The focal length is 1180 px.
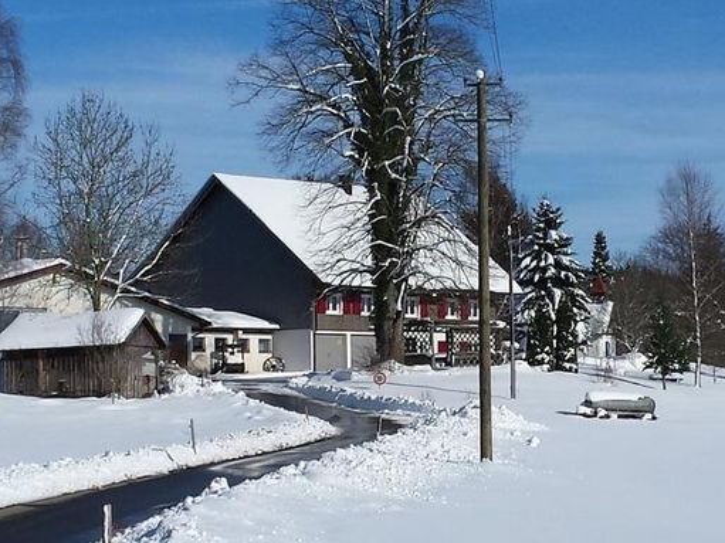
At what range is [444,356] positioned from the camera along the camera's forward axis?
62477 mm

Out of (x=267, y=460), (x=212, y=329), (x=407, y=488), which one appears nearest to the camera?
(x=407, y=488)

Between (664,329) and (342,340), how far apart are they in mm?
17883

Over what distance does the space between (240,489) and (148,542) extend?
402cm

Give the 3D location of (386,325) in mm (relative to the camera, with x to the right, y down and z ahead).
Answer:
(996, 2223, 48871)

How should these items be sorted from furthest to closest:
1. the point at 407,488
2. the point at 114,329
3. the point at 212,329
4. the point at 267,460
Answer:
the point at 212,329, the point at 114,329, the point at 267,460, the point at 407,488

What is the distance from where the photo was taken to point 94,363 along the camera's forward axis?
41461mm

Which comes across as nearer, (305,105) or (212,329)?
(305,105)

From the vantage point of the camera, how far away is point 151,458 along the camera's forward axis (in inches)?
945

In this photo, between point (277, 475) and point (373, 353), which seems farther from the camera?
point (373, 353)

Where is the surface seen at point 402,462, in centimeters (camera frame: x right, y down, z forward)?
(68, 330, 2041)

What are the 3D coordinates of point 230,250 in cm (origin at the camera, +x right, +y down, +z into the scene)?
(-736, -119, 6644)

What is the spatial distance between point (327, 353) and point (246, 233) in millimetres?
8565

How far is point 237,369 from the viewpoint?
2368 inches

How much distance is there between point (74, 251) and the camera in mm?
49278

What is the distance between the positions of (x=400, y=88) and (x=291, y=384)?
12.7 metres

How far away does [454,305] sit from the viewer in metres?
68.8

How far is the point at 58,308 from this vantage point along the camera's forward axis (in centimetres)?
5044

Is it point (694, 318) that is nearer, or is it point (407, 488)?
point (407, 488)

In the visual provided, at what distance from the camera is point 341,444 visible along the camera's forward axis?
1079 inches

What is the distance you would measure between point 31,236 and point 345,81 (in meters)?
15.6

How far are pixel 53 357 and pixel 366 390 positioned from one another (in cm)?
1115

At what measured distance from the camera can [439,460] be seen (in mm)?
21900
